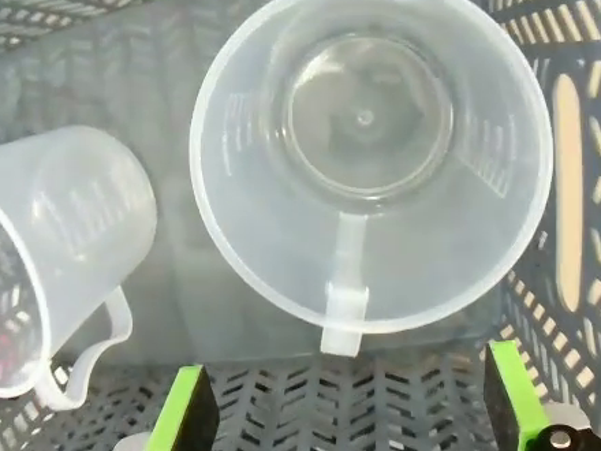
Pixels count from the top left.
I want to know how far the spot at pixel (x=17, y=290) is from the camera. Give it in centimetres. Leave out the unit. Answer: 20.9
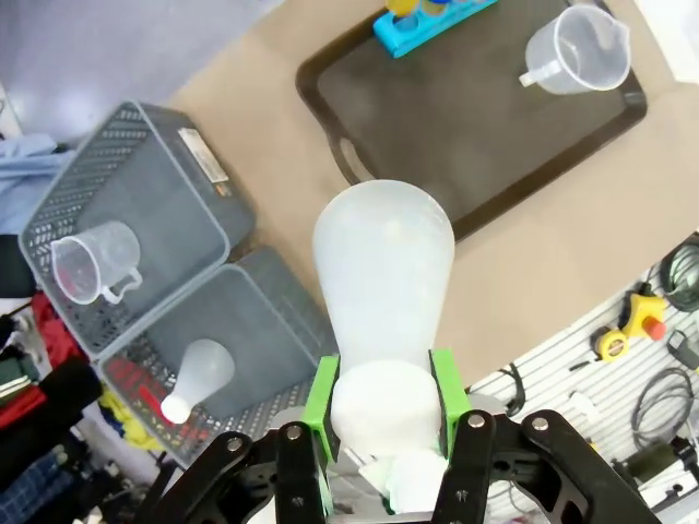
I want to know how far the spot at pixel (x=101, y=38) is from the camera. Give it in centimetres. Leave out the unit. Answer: 127.0
